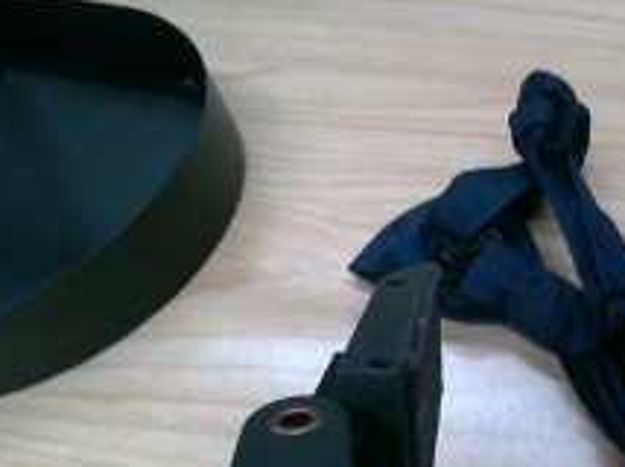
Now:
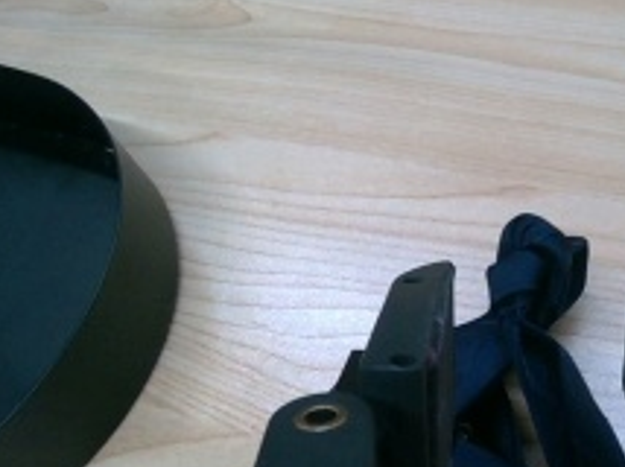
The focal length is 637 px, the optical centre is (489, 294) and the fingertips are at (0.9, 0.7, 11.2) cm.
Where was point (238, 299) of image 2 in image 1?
[295, 182]
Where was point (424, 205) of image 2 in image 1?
[451, 112]
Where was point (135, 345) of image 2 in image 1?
[207, 216]
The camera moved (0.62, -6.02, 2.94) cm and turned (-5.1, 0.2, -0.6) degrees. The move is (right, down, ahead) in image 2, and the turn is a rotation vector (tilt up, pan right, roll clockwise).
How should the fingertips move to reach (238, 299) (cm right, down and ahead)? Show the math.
Same point in image 1: (295, 182)
Lens distortion: small
With the camera's turn undone = (295, 182) rotated by (5.1, -0.2, 0.6) degrees = (290, 120)
Disparity in y = 120 − 299 = -179 px
Pixels from centre = 120 − 294 = -174 px
Depth = (focal length × move down − pixels from centre × move ahead) / disparity = (637 × (-6.02) − (-174) × 2.94) / (-179) = (-3834.74 − (-511.56)) / (-179) = -3323.18 / (-179) = 18.6 cm
Right of the camera = (x − centre x) × depth / focal length = (238 − 489) × 18.6 / 637 = -7.3 cm
Down from the camera = (y − centre y) × depth / focal length = (299 − 294) × 18.6 / 637 = 0.1 cm
From the fingertips = (right, down, depth) − fingertips = (-7.3, 0.1, 18.6) − (0.9, 0.7, 11.2) = (-8.2, -0.6, 7.4) cm
Between the fingers? no
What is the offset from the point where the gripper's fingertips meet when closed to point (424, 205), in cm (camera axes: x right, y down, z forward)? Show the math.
Same point in image 1: (451, 112)
Lens distortion: small
With the camera's turn undone = (451, 112) rotated by (5.1, -0.2, 0.6) degrees = (450, 48)
Disparity in y = 48 − 205 = -157 px
Pixels from centre = 48 − 294 = -246 px
Depth = (focal length × move down − pixels from centre × move ahead) / disparity = (637 × (-6.02) − (-246) × 2.94) / (-157) = (-3834.74 − (-723.24)) / (-157) = -3111.5 / (-157) = 19.8 cm
Right of the camera = (x − centre x) × depth / focal length = (424 − 489) × 19.8 / 637 = -2.0 cm
Down from the camera = (y − centre y) × depth / focal length = (205 − 294) × 19.8 / 637 = -2.8 cm
From the fingertips = (right, down, depth) − fingertips = (-2.0, -2.8, 19.8) − (0.9, 0.7, 11.2) = (-2.9, -3.5, 8.6) cm
Between the fingers? no
